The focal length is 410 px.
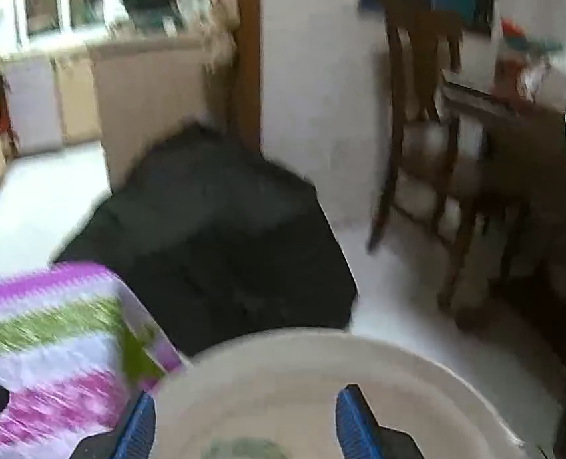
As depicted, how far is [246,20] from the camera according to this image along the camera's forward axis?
4.117 ft

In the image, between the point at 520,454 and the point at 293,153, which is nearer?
the point at 520,454

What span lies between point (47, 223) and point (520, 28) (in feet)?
8.05

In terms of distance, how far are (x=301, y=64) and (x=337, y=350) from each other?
4.083 feet

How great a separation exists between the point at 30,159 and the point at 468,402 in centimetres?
323.7

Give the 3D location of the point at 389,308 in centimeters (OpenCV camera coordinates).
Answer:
(33.9, 23.9, 123.7)

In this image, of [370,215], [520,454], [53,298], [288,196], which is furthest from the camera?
[370,215]

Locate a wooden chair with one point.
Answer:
[421, 132]

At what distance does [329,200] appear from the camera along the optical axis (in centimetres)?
164.2

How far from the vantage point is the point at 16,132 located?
2544 millimetres

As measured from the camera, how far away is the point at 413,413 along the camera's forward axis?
0.29m

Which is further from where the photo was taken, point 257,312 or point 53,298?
point 257,312

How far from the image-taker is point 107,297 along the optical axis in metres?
0.41

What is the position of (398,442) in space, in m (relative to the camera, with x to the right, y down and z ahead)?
(0.029, 0.050, 0.086)

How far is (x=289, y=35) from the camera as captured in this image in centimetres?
127.9

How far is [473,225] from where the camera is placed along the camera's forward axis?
1081mm

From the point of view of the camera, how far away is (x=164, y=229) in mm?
1052

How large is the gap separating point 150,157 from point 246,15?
1.951ft
